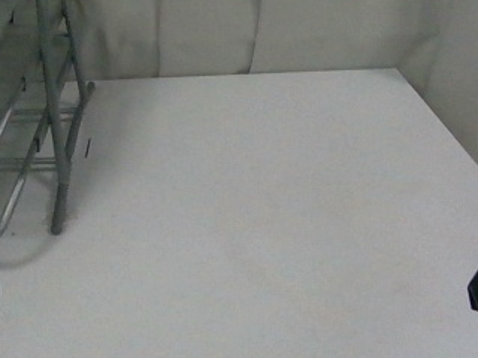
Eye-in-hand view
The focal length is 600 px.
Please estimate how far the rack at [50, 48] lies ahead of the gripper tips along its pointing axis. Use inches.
15.9 inches
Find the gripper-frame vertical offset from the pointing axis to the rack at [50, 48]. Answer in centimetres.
down: 12.8 centimetres
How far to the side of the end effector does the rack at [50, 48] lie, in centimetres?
left: 11.2 centimetres
